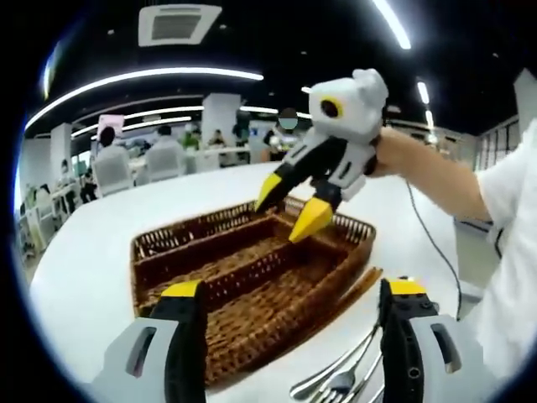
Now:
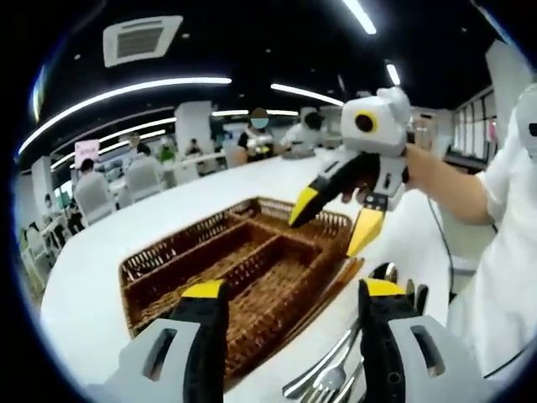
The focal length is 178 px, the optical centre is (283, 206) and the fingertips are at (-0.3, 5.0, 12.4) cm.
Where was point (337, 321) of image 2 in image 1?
[352, 326]
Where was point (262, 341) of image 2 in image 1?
[277, 337]
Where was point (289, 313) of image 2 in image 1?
[308, 312]
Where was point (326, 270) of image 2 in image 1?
[349, 275]
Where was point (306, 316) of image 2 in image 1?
[325, 318]
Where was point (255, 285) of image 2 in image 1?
[274, 280]
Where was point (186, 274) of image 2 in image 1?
[202, 260]
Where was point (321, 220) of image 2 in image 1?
[345, 226]
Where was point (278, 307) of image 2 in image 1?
[304, 305]
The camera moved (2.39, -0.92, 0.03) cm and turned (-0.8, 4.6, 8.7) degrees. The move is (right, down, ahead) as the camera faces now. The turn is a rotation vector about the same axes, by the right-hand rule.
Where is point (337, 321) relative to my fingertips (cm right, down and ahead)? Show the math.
Same point in image 1: (352, 326)
Lens distortion: too large to triangulate
Depth by eye ~ 16.5 cm
Right of the camera ~ 6.1 cm
Down from the camera ~ 13.1 cm
From the fingertips = (right, down, depth) - fingertips = (6.1, 13.1, 16.5) - (-0.3, 5.0, 12.4) = (6.4, 8.1, 4.1) cm
Is that point where the fingertips would close? no
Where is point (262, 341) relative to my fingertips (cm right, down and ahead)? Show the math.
Same point in image 1: (277, 337)
Lens distortion: too large to triangulate
Depth by eye ~ 13.5 cm
Right of the camera ~ -2.1 cm
Down from the camera ~ 13.1 cm
From the fingertips = (right, down, depth) - fingertips = (-2.1, 13.1, 13.5) - (-0.3, 5.0, 12.4) = (-1.8, 8.1, 1.1) cm
Is that point where the fingertips would close? no
